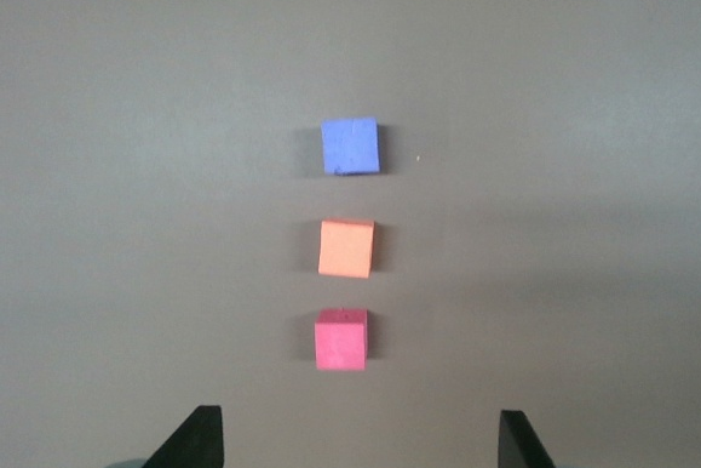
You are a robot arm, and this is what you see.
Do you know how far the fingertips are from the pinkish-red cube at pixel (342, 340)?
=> 41.0 centimeters.
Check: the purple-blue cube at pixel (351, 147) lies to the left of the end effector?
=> Yes.
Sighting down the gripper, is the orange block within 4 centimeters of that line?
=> No.
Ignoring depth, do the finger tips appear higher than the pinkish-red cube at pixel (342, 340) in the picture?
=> No.
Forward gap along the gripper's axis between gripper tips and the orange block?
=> 39.8 centimeters.
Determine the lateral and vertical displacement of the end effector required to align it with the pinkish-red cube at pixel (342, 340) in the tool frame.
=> Left by 5.0 centimeters, then down by 7.2 centimeters.
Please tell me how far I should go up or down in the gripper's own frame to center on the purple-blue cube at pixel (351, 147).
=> Up by 15.5 centimeters.
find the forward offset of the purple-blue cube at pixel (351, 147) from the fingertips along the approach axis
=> 38.0 centimeters.
